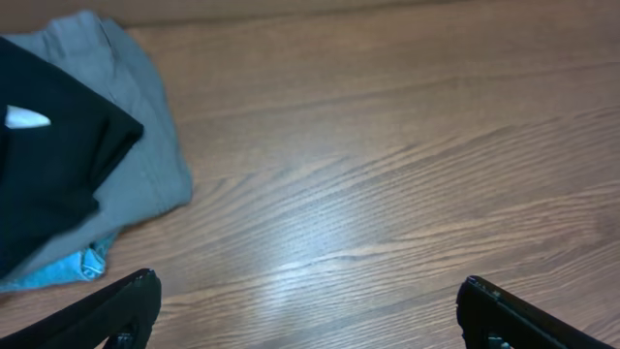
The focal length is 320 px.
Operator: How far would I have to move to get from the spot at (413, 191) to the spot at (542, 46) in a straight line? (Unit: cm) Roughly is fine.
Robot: 40cm.
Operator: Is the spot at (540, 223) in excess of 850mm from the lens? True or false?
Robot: False.
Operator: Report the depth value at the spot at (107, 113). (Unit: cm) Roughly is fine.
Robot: 31cm.
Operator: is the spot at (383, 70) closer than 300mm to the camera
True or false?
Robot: False.
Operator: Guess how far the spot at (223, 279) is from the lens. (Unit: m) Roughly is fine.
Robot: 0.35m.
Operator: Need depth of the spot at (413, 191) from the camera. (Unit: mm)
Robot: 424mm.
